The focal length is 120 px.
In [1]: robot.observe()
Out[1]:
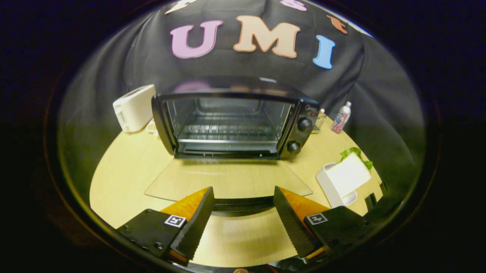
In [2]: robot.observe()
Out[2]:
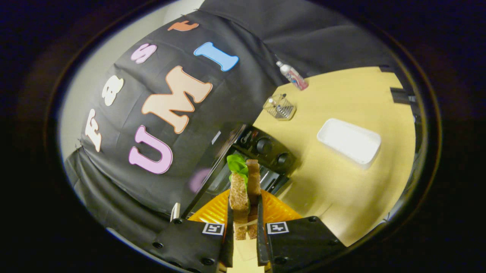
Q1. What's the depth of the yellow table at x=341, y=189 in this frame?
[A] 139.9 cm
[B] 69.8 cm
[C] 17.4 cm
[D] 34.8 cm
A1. C

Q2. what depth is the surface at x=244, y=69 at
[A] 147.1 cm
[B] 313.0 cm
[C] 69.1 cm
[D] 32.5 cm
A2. C

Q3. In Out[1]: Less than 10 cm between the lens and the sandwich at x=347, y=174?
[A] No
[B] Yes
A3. A

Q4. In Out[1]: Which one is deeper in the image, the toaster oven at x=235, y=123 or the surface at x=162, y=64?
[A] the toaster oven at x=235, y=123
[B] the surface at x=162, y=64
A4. B

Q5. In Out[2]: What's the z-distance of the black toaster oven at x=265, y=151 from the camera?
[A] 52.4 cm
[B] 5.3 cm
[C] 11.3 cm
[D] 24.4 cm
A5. D

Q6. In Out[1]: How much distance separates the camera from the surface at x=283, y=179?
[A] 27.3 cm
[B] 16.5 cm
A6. A

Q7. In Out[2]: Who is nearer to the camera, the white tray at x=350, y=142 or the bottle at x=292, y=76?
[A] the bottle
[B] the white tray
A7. B

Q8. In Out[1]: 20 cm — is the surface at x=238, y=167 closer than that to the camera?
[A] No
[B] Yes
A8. A

